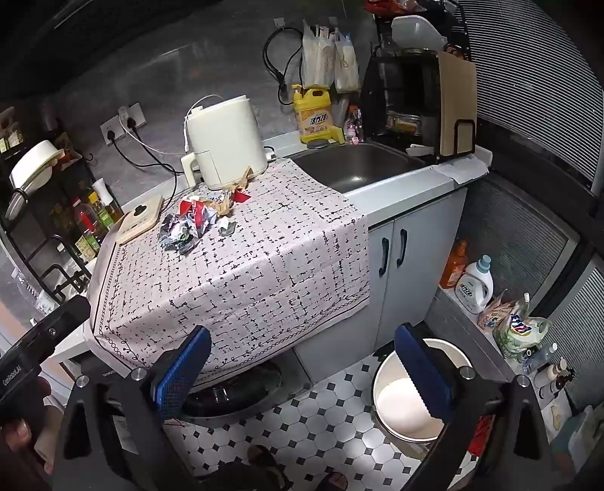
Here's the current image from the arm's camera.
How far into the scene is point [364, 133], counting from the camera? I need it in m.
0.734m
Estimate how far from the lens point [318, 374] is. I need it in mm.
933mm
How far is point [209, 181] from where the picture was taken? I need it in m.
0.627m
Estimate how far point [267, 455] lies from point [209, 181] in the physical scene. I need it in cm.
117.8cm
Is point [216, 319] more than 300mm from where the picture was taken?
yes
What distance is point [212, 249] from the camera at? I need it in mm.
446mm
